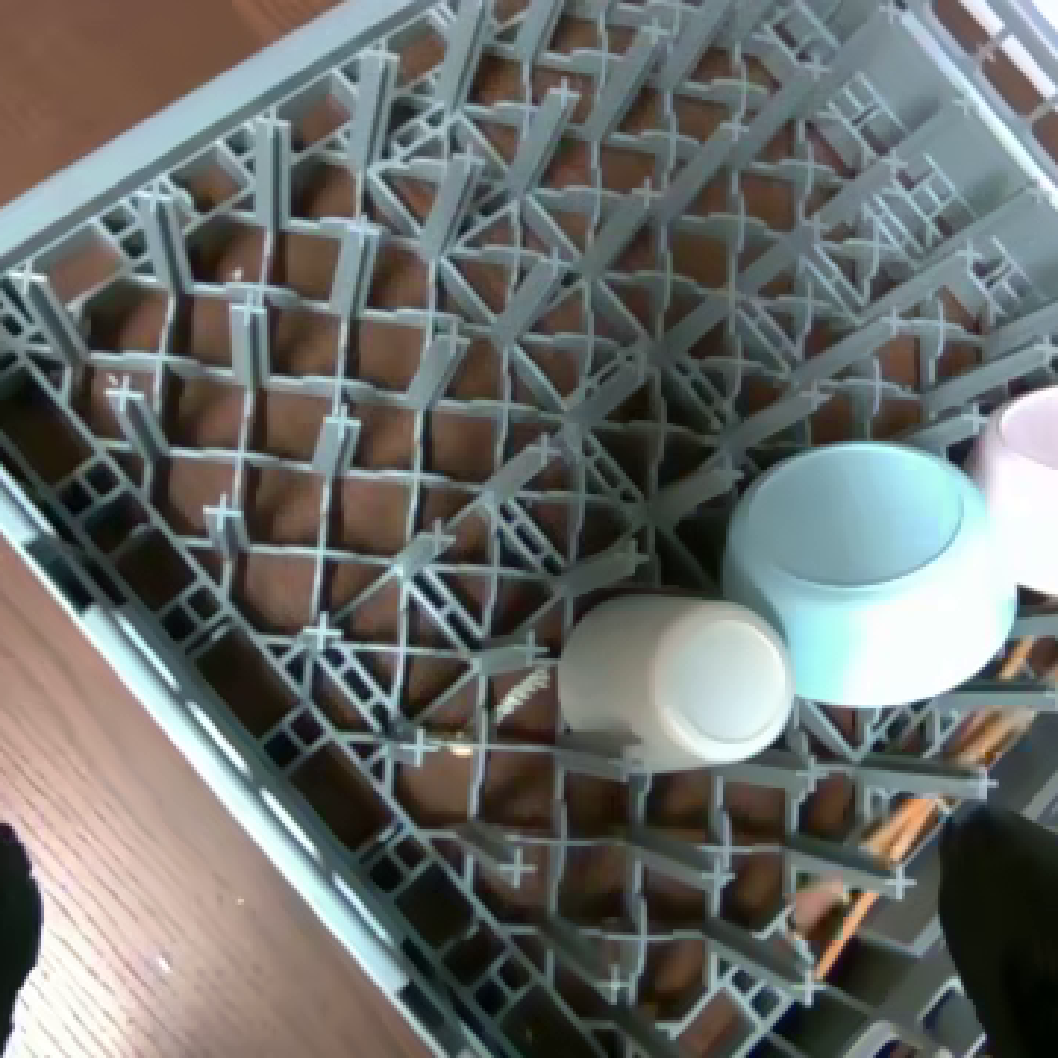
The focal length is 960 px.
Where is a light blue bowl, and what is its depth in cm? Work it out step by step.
Location: (862, 559)
Edges: (817, 451), (913, 701)
Size in pixels = √((913 - 817)² + (701 - 451)²) = 268 px
Actual size ≈ 10.9 cm
Depth = focal length × actual size / size in pixels = 960 × 10.9 / 268 = 39.0 cm
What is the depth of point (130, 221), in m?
0.421
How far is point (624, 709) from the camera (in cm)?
36.1
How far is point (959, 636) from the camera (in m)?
0.359
